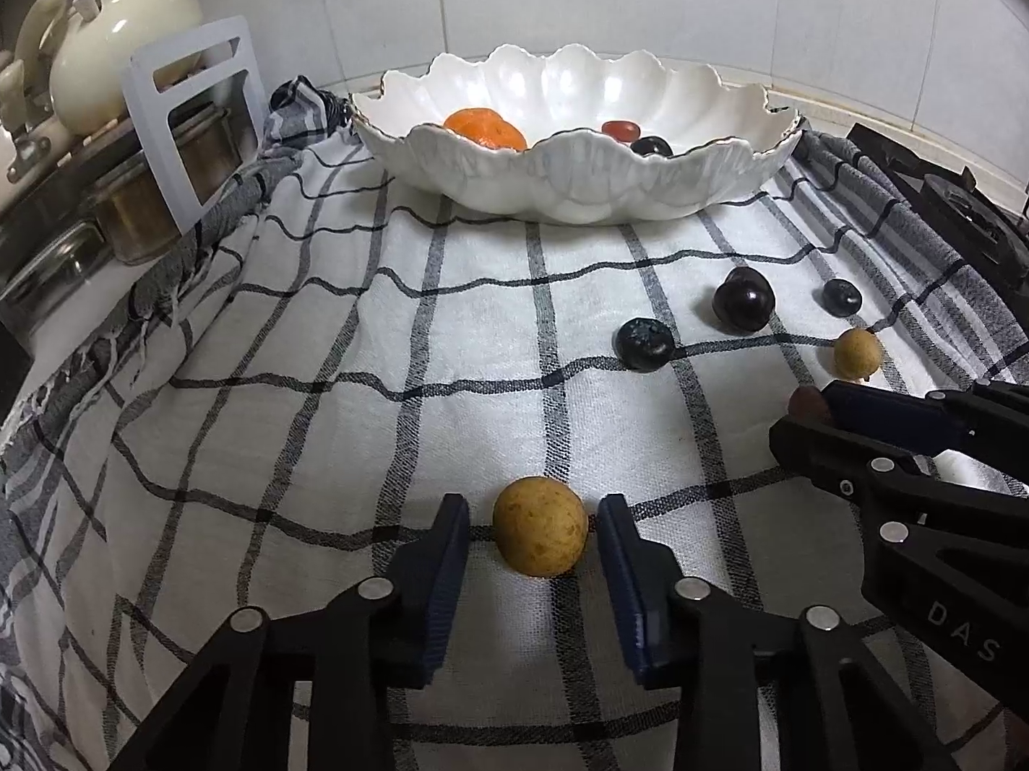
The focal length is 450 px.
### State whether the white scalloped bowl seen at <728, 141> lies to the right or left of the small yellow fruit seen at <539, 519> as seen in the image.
right

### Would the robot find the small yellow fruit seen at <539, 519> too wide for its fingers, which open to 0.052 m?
no

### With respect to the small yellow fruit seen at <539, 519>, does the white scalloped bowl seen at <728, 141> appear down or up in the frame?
up

